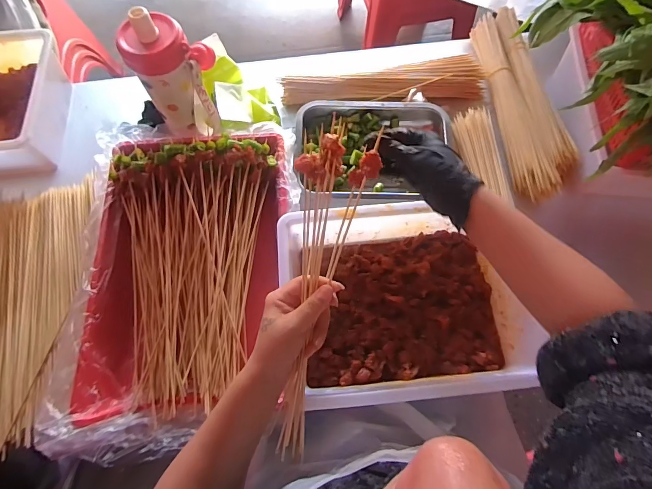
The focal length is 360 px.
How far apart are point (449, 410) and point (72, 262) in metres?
0.60

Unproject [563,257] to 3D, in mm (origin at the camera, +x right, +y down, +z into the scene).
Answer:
(227, 12, 347)

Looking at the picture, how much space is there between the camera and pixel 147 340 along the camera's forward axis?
1.534ft

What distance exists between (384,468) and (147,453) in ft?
0.90

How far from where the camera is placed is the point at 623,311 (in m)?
0.31

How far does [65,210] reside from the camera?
0.57 meters

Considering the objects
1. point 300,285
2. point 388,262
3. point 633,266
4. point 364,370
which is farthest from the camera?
point 633,266

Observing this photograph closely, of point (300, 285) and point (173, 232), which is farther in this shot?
point (173, 232)

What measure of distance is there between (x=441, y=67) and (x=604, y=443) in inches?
23.47

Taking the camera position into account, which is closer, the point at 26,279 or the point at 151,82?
the point at 151,82

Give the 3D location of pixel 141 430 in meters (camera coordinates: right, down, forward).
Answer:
(-0.220, 0.221, 0.433)

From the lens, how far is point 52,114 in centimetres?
61.4

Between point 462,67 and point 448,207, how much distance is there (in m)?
0.37

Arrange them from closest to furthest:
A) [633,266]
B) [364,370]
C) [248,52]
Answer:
1. [364,370]
2. [633,266]
3. [248,52]

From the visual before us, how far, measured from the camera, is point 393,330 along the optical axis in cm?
50.2

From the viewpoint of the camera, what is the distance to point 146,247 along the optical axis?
50.0 cm

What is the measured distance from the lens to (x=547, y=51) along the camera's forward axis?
702mm

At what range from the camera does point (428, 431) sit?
1.680 ft

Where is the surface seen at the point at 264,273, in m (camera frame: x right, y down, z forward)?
(-0.090, 0.043, 0.536)

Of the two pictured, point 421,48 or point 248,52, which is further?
point 248,52

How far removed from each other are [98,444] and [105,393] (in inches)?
2.23

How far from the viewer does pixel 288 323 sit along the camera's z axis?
36.9cm

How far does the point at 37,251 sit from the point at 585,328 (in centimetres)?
70.3
